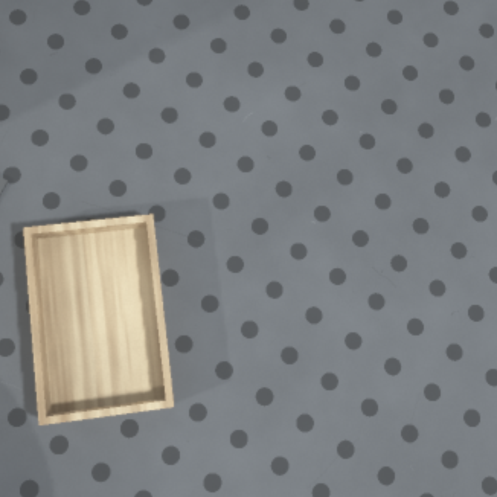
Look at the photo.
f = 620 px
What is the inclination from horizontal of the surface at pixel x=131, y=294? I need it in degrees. 0
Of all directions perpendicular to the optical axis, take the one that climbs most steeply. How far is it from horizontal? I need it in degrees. 12
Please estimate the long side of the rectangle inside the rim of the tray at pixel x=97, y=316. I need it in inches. 3
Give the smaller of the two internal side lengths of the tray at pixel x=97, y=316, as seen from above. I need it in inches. 2
